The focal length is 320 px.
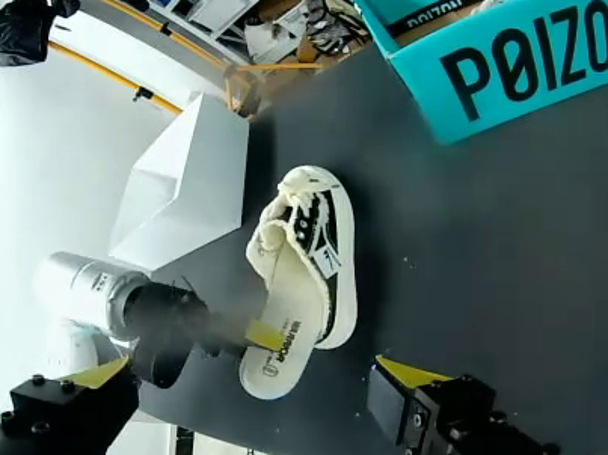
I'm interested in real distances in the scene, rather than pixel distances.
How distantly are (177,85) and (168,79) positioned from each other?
89mm

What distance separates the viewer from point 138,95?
1326 mm

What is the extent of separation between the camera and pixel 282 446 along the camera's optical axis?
346mm

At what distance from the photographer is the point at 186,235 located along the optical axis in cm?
61.6

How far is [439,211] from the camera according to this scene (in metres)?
0.35

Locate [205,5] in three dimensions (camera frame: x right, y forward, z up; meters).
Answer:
(-0.590, 1.707, 1.541)

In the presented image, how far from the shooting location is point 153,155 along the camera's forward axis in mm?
785

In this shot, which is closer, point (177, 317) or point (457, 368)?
point (457, 368)

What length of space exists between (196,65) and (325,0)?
3.834 feet

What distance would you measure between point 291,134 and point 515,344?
20.14 inches

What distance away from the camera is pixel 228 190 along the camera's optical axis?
0.60 meters

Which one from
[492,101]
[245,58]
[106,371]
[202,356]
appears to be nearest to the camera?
[106,371]

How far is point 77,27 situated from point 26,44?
0.90 m

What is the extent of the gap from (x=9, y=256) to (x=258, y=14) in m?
2.40

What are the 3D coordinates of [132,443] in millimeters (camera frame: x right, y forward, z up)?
(-883, 1222, -1161)

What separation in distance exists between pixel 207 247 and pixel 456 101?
53.9 centimetres

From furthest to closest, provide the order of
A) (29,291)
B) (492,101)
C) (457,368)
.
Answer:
1. (29,291)
2. (492,101)
3. (457,368)

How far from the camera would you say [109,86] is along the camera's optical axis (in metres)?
1.70

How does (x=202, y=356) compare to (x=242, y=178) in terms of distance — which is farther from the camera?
(x=242, y=178)

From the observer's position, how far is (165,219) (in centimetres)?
55.3

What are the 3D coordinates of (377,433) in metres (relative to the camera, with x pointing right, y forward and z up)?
(0.089, 0.284, -0.217)

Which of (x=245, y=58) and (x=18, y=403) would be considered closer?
(x=18, y=403)

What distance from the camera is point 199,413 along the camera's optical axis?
471 mm
